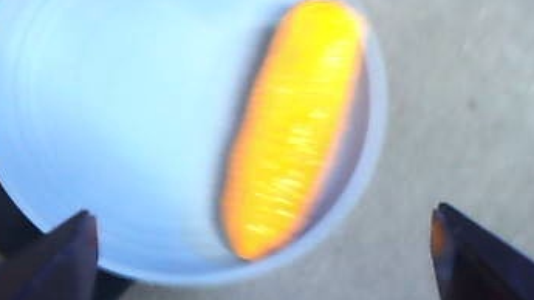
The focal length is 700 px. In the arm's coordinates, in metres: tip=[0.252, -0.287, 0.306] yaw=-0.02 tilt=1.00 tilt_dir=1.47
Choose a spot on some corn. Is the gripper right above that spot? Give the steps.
Corn: at (294, 126)
Spot straight below the gripper: below the picture
Gap right in the picture ~ 0.040 m
Gap up in the picture ~ 0.142 m
Picture right, in the arm's axes = (cos(yaw), sin(yaw)) = (cos(-0.02), sin(-0.02)) = (1.000, -0.020)
Picture up, in the arm's axes = (-sin(yaw), cos(yaw)) = (0.020, 1.000)
Move = gap right * picture right + gap up * picture up = 0.040 * (1.000, -0.020) + 0.142 * (0.020, 1.000) = (0.043, 0.141) m
Target = tip + move = (0.252, -0.287) + (0.043, 0.141) = (0.295, -0.146) m
Distance to move = sqrt(0.043**2 + 0.141**2) = 0.147 m
Lined up (within 0.02 m)? 0.147 >= 0.02, so no
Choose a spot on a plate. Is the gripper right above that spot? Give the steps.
Plate: at (116, 75)
Spot straight below the gripper: below the picture
Gap right in the picture ~ -0.058 m
Gap up in the picture ~ 0.177 m
Picture right, in the arm's axes = (cos(yaw), sin(yaw)) = (cos(-0.02), sin(-0.02)) = (1.000, -0.020)
Picture up, in the arm's axes = (-sin(yaw), cos(yaw)) = (0.020, 1.000)
Move = gap right * picture right + gap up * picture up = -0.058 * (1.000, -0.020) + 0.177 * (0.020, 1.000) = (-0.054, 0.178) m
Target = tip + move = (0.252, -0.287) + (-0.054, 0.178) = (0.198, -0.109) m
Distance to move = sqrt((-0.054)**2 + 0.178**2) = 0.186 m
Lined up (within 0.02 m)? 0.186 >= 0.02, so no
